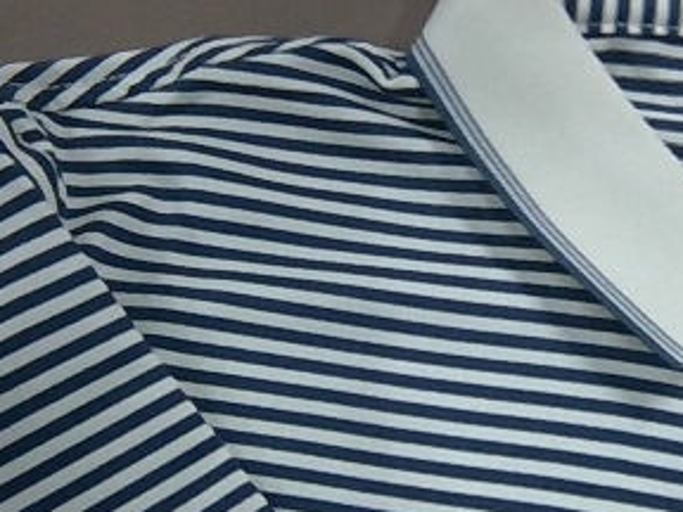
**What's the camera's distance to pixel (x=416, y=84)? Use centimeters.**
27.2

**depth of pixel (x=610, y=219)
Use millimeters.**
255

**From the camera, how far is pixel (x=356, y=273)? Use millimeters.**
254

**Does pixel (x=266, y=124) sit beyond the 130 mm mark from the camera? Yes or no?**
Yes.

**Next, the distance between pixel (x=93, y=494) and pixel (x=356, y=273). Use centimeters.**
7.6

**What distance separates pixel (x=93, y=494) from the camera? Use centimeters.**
22.8

